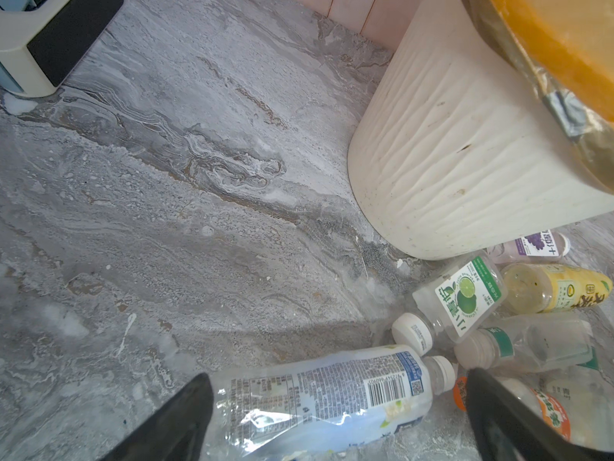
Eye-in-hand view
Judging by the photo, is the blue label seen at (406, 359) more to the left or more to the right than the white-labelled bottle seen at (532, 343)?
left

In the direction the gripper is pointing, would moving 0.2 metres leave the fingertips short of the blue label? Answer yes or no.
No

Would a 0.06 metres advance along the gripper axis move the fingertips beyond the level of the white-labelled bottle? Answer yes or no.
No

